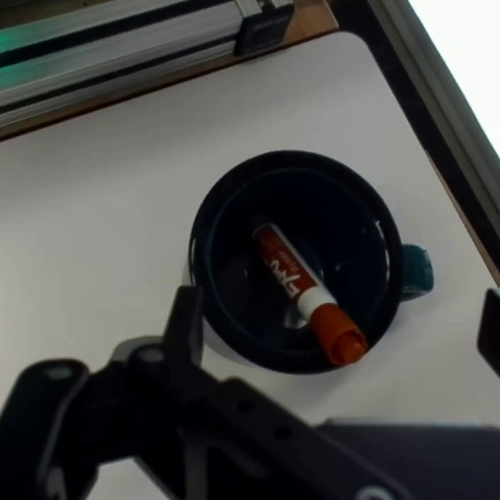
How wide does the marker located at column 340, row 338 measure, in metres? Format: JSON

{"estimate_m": 0.018}

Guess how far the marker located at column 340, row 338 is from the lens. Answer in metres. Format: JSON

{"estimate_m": 0.238}

